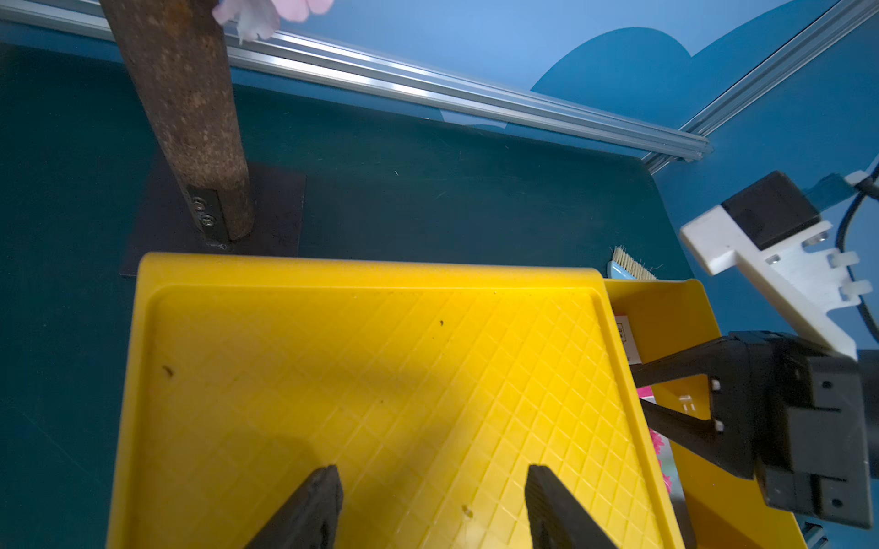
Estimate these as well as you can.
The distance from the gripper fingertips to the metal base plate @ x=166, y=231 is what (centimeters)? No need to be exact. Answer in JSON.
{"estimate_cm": 33}

